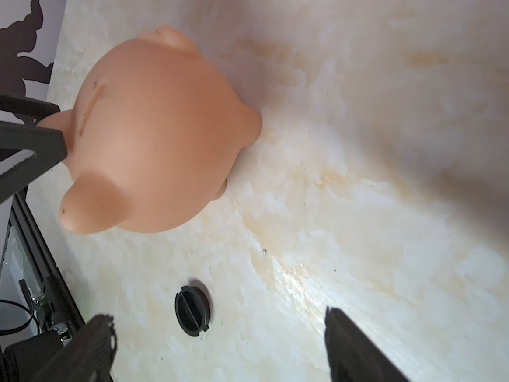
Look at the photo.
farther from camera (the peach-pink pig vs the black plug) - the black plug
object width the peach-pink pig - 0.11 m
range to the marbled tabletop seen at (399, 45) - 0.15 m
